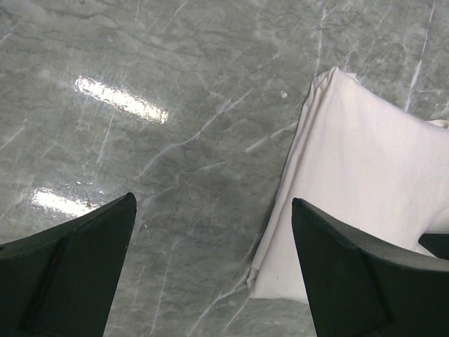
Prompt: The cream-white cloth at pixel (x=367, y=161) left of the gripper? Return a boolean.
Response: false

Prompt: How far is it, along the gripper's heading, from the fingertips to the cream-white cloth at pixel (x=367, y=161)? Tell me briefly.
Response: Approximately 0.101 m.

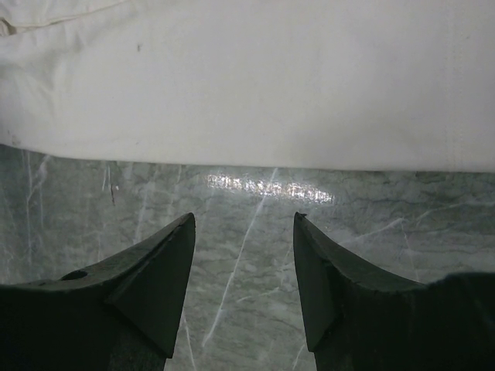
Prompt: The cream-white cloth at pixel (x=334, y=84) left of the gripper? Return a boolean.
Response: false

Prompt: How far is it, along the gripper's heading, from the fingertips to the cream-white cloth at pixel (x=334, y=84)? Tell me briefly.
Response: Approximately 0.075 m.

